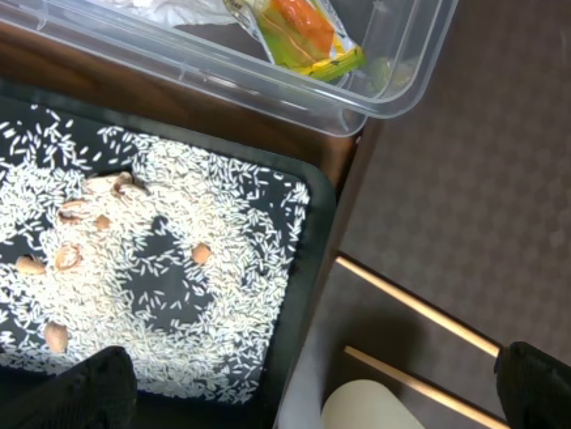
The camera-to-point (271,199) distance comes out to 287 mm.
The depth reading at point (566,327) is 323 mm.
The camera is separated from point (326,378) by 306 mm.
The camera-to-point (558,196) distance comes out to 309 mm.
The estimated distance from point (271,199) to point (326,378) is 136 mm.
